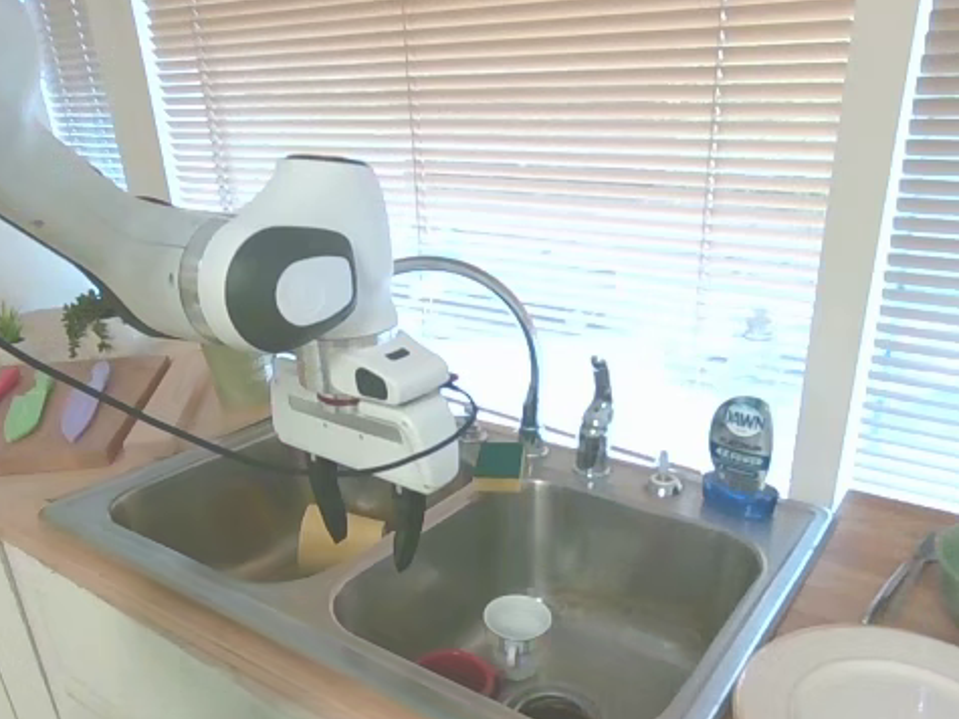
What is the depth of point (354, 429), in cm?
66.6
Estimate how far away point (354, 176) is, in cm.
57.1
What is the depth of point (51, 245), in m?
0.512
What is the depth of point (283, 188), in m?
0.552
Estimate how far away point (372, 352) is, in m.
0.621
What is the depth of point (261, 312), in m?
0.514
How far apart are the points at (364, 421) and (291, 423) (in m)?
0.100
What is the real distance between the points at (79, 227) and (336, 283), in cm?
16.7
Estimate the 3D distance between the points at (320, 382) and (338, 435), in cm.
6.6
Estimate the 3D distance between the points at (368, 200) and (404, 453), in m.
0.194
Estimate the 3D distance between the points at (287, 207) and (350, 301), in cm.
7.6
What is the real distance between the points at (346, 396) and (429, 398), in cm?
6.6
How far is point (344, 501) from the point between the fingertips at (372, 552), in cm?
5.6
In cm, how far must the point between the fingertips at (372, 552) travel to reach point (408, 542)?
6.1
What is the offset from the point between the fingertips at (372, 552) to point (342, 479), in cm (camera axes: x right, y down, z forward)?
-2.9, -6.9, -0.1
